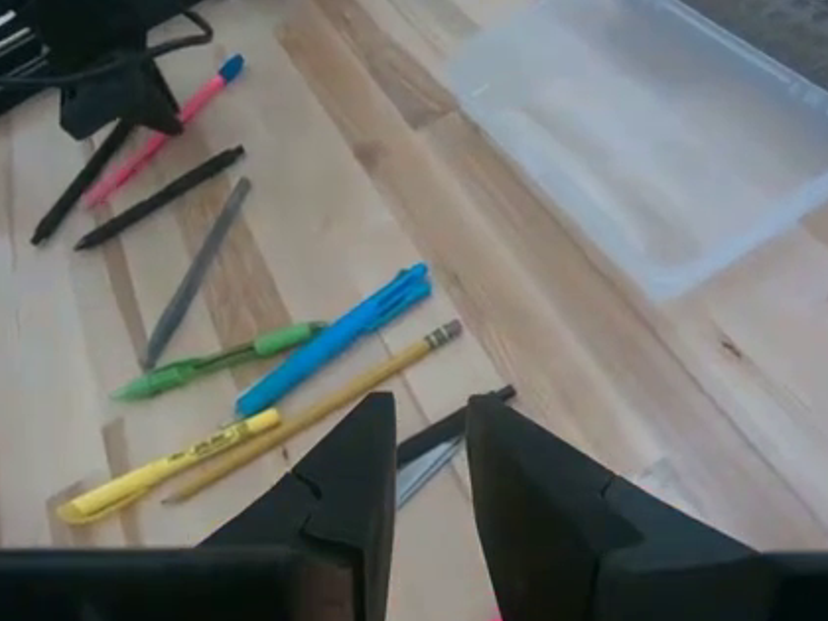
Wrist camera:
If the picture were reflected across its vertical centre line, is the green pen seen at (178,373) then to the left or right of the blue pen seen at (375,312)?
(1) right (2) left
1
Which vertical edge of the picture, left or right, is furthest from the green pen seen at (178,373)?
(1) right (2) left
1
